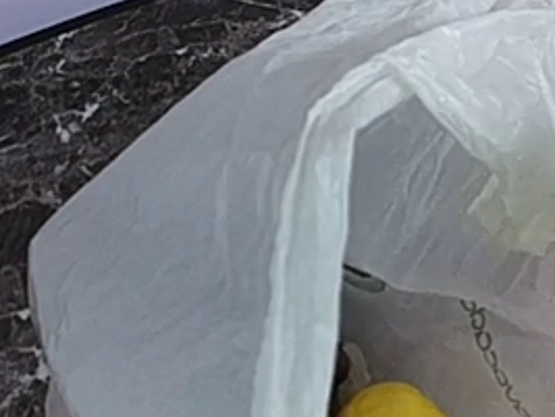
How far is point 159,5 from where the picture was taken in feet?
1.874

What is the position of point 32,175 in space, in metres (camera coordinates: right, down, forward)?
(-0.157, -0.021, 0.440)

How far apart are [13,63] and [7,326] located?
0.730 ft

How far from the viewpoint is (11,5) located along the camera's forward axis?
52.0cm

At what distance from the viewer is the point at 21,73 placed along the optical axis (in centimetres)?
49.6

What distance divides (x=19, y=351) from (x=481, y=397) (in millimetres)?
238

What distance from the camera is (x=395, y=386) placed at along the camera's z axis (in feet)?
1.043

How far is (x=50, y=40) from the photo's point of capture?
52.4 cm

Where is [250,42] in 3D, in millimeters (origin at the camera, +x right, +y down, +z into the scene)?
(-21, -133, 561)

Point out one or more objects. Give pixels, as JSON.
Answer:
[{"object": "plastic bag", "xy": [210, 220]}]

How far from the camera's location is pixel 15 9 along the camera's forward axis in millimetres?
523

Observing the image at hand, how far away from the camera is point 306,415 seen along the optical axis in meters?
0.100

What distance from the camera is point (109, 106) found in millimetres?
489
